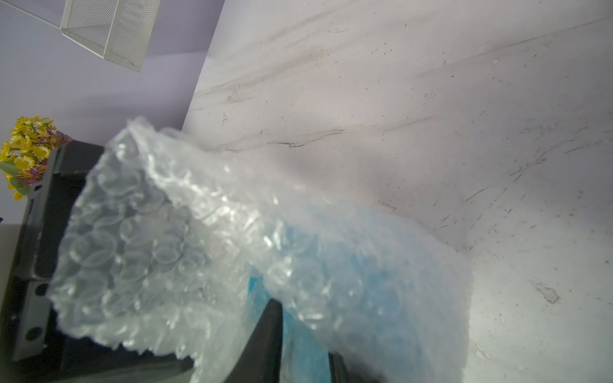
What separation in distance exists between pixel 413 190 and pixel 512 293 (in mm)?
110

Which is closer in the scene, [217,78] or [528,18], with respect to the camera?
[528,18]

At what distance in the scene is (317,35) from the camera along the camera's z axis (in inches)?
13.11

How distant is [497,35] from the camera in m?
0.203

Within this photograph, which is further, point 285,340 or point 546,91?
point 546,91

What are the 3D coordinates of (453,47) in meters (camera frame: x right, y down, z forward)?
(0.158, -0.136, 0.223)

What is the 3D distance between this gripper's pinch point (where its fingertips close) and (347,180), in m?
0.198

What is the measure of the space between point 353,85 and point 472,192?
0.181m

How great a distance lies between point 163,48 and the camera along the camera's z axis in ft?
1.673

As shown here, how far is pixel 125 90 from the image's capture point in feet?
1.624

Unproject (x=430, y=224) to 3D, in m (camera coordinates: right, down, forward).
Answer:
(0.130, 0.035, 0.217)

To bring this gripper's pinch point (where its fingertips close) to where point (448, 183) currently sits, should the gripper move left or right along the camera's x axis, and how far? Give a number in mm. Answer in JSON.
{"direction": "right", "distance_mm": 144}

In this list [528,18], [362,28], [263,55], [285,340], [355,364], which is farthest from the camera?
[263,55]

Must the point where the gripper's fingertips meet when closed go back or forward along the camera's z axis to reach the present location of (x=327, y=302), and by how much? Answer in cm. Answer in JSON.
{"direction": "back", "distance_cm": 1.9}

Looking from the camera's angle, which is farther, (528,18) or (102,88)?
(102,88)

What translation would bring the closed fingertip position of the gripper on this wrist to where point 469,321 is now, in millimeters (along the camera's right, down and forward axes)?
(148, 61, 96)

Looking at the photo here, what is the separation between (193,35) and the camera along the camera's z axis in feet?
1.754

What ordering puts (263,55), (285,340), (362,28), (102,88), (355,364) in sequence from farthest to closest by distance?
(102,88), (263,55), (362,28), (285,340), (355,364)

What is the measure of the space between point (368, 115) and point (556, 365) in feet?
0.849

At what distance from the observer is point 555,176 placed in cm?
17.2

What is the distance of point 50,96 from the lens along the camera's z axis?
1.388 feet

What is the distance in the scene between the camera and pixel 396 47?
0.849 ft

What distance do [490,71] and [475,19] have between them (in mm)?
56

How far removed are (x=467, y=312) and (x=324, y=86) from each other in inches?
11.59

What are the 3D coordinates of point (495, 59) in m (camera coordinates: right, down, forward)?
(0.182, -0.113, 0.202)

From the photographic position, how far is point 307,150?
31.9 cm

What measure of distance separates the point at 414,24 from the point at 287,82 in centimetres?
19.1
